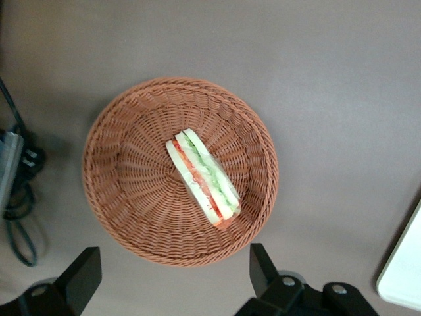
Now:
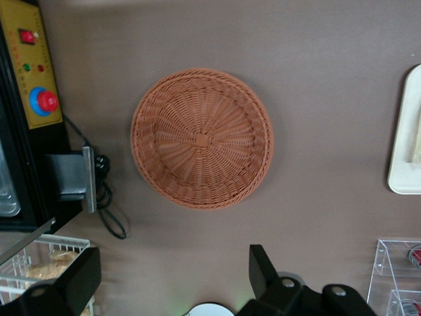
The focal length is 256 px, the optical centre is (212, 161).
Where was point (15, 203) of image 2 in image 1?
out of view
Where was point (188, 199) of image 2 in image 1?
[139, 242]
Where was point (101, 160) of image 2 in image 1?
[33, 155]
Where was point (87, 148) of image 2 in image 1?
[15, 136]
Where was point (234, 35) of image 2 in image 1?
[265, 58]
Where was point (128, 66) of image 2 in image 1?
[116, 45]
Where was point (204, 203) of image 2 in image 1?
[160, 254]
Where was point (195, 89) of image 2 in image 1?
[195, 106]
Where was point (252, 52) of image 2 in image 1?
[280, 87]
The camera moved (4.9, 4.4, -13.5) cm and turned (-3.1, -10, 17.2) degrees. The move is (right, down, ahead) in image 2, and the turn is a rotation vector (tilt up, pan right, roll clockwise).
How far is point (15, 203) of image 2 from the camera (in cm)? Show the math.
Same point in image 1: out of view, so can't triangulate
Depth by eye ≈ 51.2 cm
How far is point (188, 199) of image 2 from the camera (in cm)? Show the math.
Same point in image 1: (139, 242)
Lens distortion: small
With the camera's turn undone = (139, 242) rotated by (3.1, 10, -17.2) degrees = (209, 236)
Parallax in y = 236 − 199 = 37 px
Pixels from centre = 236 − 161 = 75 px
Depth = (focal length × move down − pixels from centre × move ahead) ÷ parallax = (256 × 4.4 − 75 × (-13.5)) ÷ 37 = (1126.4 − (-1012.5)) ÷ 37 = 2138.9 ÷ 37 = 57.8 cm
